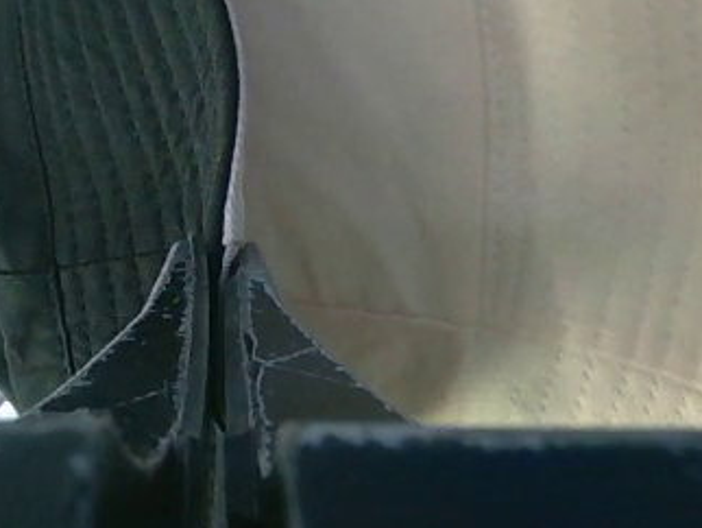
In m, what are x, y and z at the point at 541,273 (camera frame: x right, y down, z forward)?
(0.040, 0.002, 0.188)

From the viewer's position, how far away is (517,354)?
192 mm

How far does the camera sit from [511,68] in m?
0.184

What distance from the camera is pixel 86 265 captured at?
0.161m

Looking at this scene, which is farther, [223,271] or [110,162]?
[110,162]

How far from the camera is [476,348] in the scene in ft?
0.636

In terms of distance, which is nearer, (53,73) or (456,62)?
(53,73)

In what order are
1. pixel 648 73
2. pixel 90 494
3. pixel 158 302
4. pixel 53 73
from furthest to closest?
pixel 648 73 → pixel 53 73 → pixel 158 302 → pixel 90 494

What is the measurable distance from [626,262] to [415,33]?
0.065 m

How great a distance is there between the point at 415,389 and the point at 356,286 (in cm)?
2.7

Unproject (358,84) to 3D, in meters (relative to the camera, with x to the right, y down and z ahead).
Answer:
(0.002, -0.039, 0.184)

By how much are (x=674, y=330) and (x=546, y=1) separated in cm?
7.2

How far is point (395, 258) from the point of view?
189mm

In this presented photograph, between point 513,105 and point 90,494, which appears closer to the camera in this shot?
point 90,494

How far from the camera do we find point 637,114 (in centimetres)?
18.0

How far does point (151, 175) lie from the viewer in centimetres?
15.9

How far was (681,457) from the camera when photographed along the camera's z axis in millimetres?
36

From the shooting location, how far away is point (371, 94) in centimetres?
18.5

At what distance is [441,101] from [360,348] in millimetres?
56

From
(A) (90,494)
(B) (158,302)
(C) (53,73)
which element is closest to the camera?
(A) (90,494)

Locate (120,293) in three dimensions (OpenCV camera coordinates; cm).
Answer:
(-4.4, 0.6, 16.2)

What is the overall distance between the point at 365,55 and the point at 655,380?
0.090 m
